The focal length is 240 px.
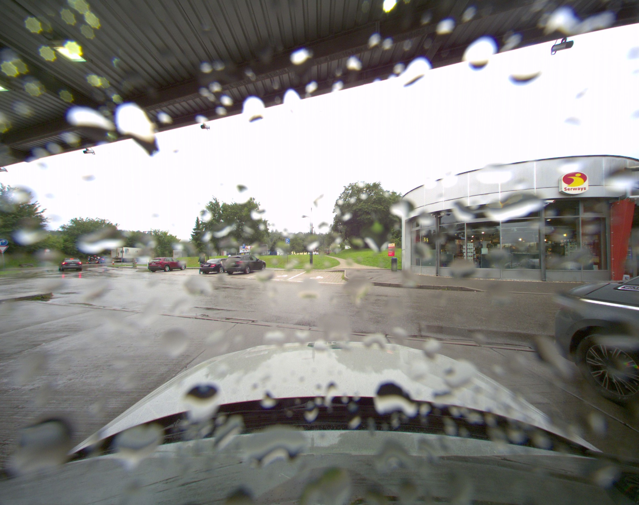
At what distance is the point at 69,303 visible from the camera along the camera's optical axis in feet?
26.0

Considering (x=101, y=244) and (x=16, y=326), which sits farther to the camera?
(x=101, y=244)

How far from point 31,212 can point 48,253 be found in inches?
278

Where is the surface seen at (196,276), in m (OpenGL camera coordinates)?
(-10.12, -2.00, -19.01)

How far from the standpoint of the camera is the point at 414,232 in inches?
662

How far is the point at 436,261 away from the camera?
13701 millimetres

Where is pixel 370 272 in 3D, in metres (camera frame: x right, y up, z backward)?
(3.21, -1.45, -16.39)

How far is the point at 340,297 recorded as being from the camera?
8.21 meters

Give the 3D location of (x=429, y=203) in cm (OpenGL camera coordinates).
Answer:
(620, 274, -1404)

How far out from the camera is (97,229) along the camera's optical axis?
59.5 metres

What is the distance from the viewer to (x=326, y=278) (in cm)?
1504

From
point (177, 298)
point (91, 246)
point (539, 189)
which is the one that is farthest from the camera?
point (91, 246)

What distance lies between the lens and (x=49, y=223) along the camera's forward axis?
44217 mm

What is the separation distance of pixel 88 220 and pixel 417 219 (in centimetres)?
8283

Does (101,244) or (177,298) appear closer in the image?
(177,298)

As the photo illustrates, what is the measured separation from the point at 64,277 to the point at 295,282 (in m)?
35.1

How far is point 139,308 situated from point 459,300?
9.69 m

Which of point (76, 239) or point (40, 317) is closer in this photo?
point (40, 317)

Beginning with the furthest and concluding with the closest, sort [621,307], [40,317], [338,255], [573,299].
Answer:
[338,255]
[40,317]
[573,299]
[621,307]

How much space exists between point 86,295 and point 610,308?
47.0 ft

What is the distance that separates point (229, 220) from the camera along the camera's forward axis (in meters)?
50.6

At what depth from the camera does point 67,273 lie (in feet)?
99.4

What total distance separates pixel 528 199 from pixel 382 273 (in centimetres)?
827
